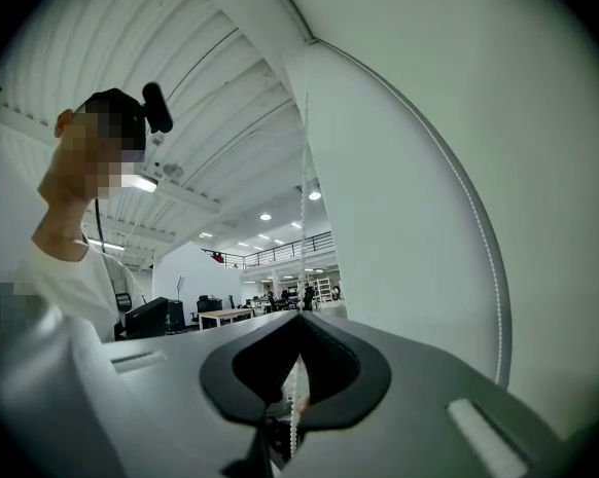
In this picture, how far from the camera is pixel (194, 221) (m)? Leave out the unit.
2.42

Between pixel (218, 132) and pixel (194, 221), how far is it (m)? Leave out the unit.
1.79

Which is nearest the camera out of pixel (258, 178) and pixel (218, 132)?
pixel (218, 132)

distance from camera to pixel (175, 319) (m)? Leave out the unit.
2.93

